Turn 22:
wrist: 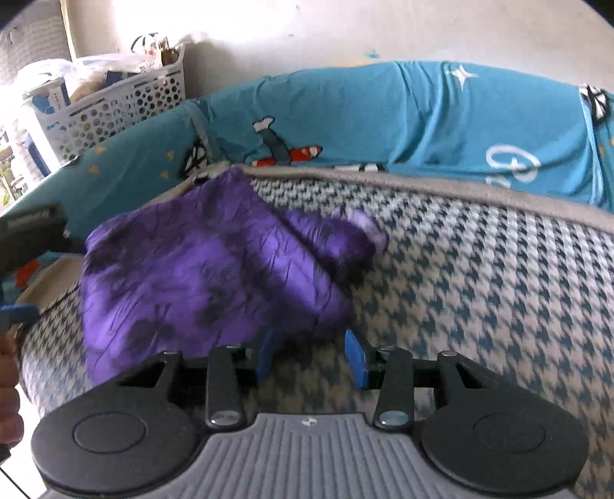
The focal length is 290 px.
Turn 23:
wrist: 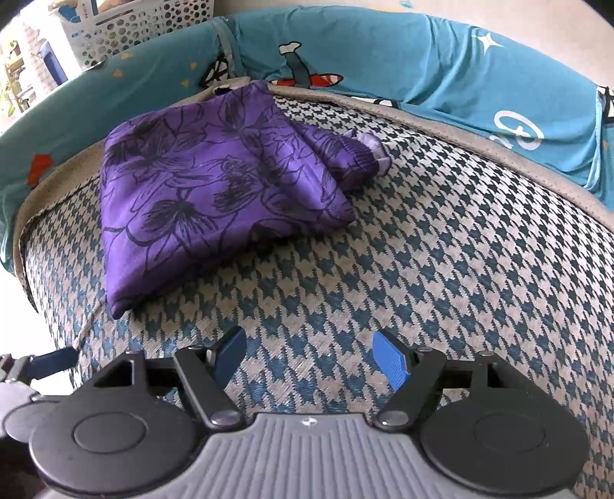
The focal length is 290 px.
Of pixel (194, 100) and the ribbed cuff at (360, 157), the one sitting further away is pixel (194, 100).
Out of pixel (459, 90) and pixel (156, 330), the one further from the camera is pixel (459, 90).
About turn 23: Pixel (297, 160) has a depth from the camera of 26.3 cm.
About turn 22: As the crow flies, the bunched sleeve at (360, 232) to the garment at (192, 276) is 15.2 cm.
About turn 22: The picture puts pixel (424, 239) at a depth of 28.2 cm.
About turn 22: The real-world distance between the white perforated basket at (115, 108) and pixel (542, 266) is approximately 73.3 cm.
